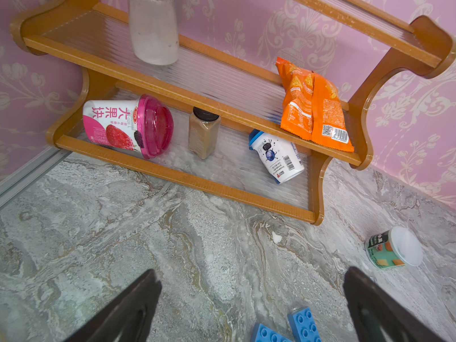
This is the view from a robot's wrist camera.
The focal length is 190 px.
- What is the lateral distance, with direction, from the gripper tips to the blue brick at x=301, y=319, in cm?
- Right by 7.2 centimeters
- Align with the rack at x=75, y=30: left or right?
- Left
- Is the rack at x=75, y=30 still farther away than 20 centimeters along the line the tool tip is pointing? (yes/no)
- Yes
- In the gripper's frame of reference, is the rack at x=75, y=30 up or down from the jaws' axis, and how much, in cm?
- Up by 12.9 centimeters
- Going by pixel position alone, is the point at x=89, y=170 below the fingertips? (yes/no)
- No
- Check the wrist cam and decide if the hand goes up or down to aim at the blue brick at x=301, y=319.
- Down
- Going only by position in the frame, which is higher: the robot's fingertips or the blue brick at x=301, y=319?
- The robot's fingertips
